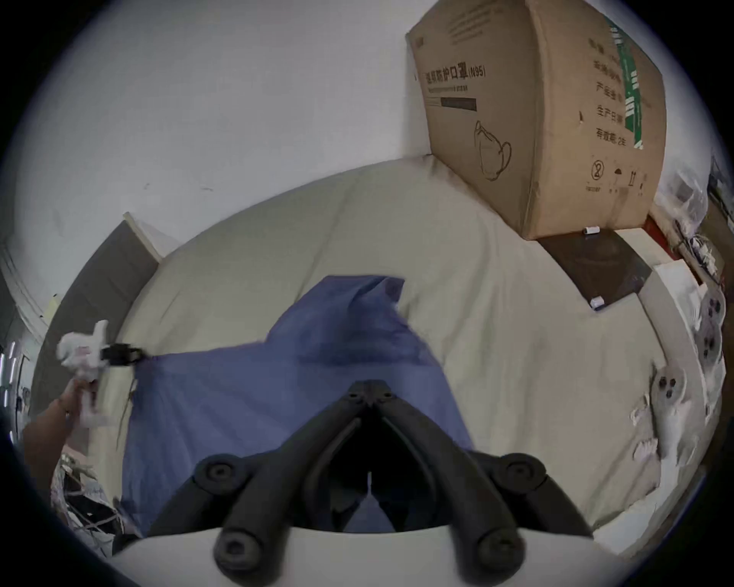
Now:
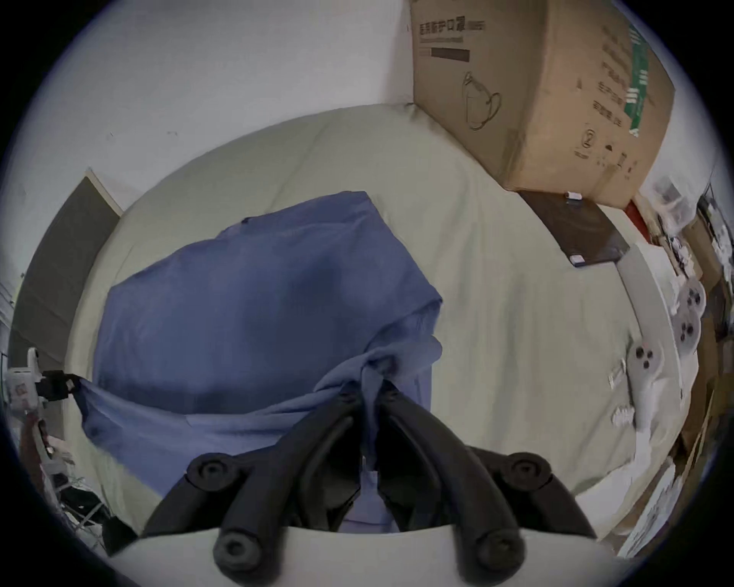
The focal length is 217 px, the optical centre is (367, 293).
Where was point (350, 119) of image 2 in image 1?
[374, 178]
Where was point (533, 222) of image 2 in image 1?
[553, 273]
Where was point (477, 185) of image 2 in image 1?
[497, 241]
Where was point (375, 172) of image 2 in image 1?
[400, 240]
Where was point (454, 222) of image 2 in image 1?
[476, 288]
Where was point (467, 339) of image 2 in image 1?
[486, 403]
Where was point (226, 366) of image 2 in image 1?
[271, 424]
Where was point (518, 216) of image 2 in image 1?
[539, 269]
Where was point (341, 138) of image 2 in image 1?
[367, 201]
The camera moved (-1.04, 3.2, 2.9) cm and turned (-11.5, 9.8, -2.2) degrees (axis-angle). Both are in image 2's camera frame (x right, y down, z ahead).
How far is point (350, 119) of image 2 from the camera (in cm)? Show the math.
Match in image 1: (374, 178)
Lens distortion: too large to triangulate
Estimated depth ≈ 48.2 cm
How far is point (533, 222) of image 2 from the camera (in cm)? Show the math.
Match in image 1: (553, 273)
Lens distortion: too large to triangulate
Estimated depth ≈ 24.7 cm
